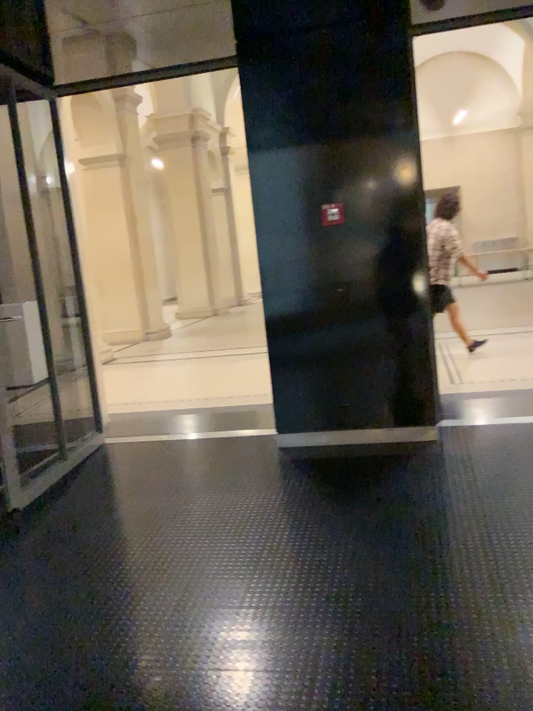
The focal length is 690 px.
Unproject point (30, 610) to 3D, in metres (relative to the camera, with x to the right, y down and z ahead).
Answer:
(-0.99, 1.07, 2.92)

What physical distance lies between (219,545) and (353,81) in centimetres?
276

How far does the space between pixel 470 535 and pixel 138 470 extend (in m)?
2.10

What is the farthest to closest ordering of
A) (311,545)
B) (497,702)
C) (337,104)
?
(337,104) → (311,545) → (497,702)

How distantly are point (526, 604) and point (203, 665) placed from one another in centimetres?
118

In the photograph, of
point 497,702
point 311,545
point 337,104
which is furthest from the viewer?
point 337,104

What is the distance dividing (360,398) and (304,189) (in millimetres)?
1350

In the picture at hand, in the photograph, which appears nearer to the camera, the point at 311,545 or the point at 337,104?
the point at 311,545

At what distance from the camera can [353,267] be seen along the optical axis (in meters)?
4.30

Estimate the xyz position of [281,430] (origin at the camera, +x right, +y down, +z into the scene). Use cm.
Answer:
(10, 49, 457)

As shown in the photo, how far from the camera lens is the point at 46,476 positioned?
416 centimetres

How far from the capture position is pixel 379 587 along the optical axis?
9.05ft

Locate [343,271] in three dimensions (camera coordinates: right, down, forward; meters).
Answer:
(0.48, -0.53, 4.32)

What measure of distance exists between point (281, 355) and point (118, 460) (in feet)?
4.13

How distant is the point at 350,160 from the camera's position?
420cm

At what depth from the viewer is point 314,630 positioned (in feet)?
8.32

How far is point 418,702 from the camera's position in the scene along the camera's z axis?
212 centimetres

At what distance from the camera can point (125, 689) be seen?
2343mm

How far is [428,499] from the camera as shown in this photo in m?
3.51

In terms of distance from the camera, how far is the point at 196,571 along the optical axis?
10.0 ft

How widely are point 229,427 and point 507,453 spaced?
1.92m

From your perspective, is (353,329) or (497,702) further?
(353,329)
